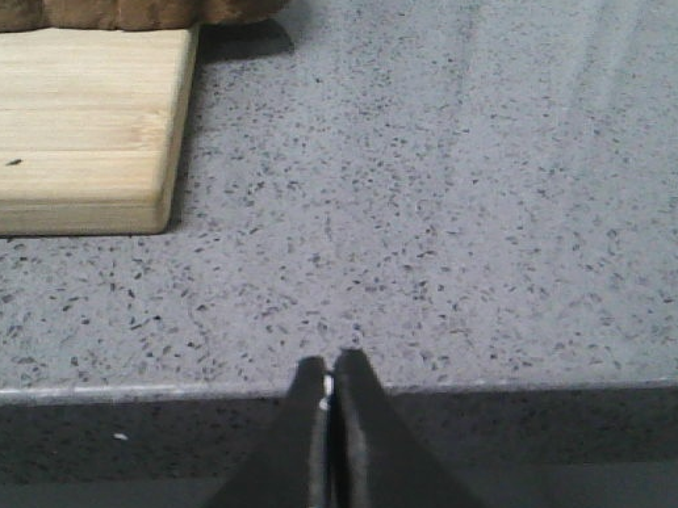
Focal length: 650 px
Could you figure out which of the spot at (486, 156) and the spot at (549, 387) is farther away?
Options: the spot at (486, 156) | the spot at (549, 387)
Answer:
the spot at (486, 156)
Depth estimate for the spot at (421, 299), please.
Options: 0.534 m | 0.176 m | 0.306 m | 0.101 m
Answer:
0.176 m
camera to the spot at (526, 398) distance pls
Options: 0.077 m | 0.159 m
Answer:
0.159 m
What's the depth to the spot at (55, 338)?
Options: 0.102 m | 0.065 m | 0.160 m
Answer:
0.160 m
Find the distance between the spot at (184, 506) and the camera.
Options: 0.555 m | 0.992 m | 0.310 m | 0.173 m
Answer:
0.173 m
